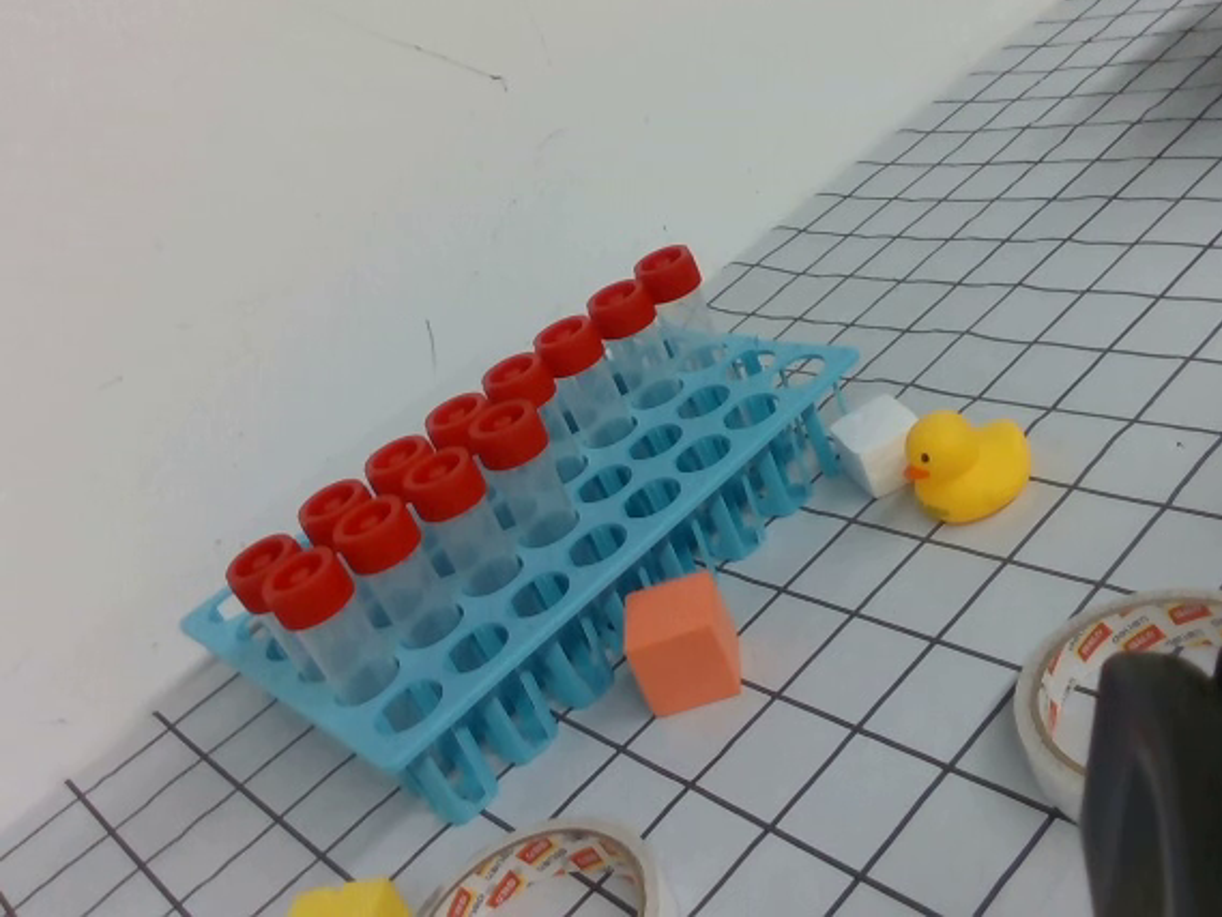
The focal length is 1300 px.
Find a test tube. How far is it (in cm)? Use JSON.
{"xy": [308, 589], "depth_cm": 46.0}
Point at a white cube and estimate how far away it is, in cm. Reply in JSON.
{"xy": [870, 434], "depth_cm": 55.9}
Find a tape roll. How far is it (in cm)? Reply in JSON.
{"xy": [1182, 621], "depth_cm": 42.0}
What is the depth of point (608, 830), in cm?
42.7
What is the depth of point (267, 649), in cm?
54.3
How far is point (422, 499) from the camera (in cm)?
49.4
